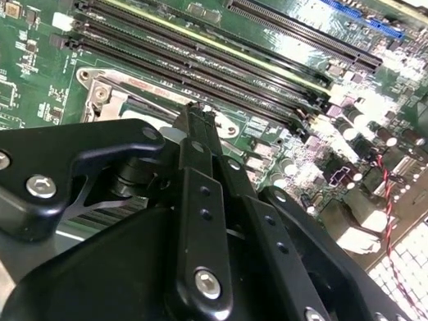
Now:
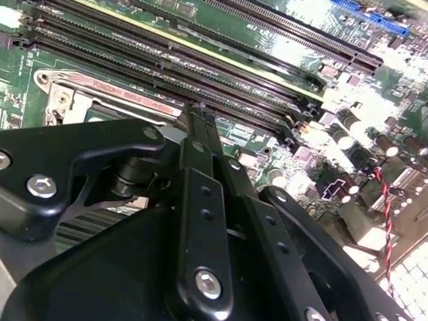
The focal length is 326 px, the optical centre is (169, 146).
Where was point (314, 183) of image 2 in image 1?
[321, 172]
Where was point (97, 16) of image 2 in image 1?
[136, 22]
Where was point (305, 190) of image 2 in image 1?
[313, 178]
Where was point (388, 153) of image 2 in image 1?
[388, 144]
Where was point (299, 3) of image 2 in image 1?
[309, 11]
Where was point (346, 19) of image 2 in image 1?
[350, 24]
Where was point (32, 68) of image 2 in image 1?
[75, 66]
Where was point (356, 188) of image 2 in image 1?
[359, 175]
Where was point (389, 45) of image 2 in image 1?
[388, 47]
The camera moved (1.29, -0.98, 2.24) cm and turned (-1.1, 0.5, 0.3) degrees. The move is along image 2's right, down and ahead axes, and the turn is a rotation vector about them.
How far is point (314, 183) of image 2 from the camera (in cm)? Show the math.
In image 1: (321, 172)
Lens distortion: small
Without the rotation = (321, 172) rotated by (1.1, -0.5, -0.3) degrees = (317, 165)
Disparity in y = 165 - 183 = -18 px
Pixels from centre = 165 - 146 = 19 px
Depth = (focal length · move down - pixels from centre · move ahead) / disparity = (326 · (-0.98) - 19 · 2.24) / (-18) = (-319.48 - 42.56) / (-18) = -362.04 / (-18) = 20.1 cm
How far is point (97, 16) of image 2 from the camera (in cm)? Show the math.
In image 1: (136, 22)
Lens distortion: small
Without the rotation = (136, 22) rotated by (1.1, -0.5, -0.3) degrees = (132, 15)
Disparity in x = 132 - 97 = 35 px
Pixels from centre = 132 - 169 = -37 px
Depth = (focal length · move right - pixels from centre · move ahead) / disparity = (326 · 1.29 - (-37) · 2.24) / 35 = (420.54 - (-82.88)) / 35 = 503.42 / 35 = 14.4 cm
